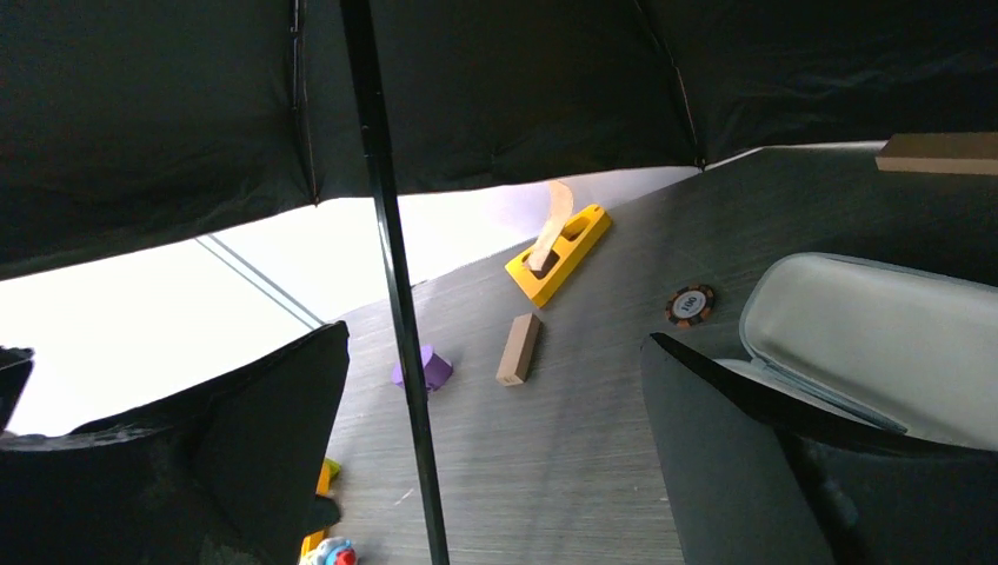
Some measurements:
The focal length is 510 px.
How far in front of the tool tip does the wooden block at (958, 153) sit along the gripper's pointing direction, ignoring sideways offset? Use m.
0.193
distance left right from fingers to the wooden block at (958, 153)? Use m.
0.300 to the right
